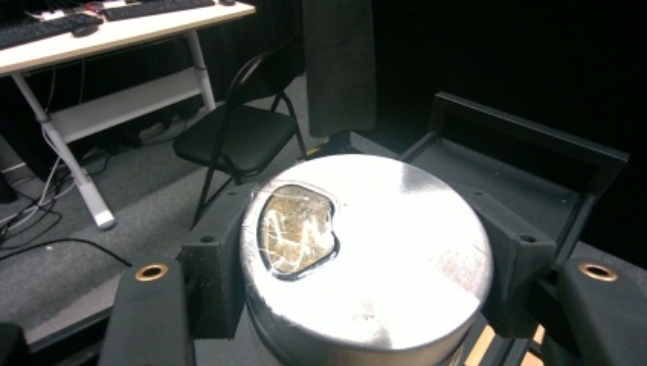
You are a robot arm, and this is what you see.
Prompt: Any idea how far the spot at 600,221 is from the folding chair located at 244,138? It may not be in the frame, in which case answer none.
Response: Approximately 1229 mm.

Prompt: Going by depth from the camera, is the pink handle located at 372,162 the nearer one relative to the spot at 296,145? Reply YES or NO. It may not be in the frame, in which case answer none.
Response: none

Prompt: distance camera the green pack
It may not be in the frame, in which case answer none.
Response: none

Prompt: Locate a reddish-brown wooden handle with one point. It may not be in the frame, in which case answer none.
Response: none

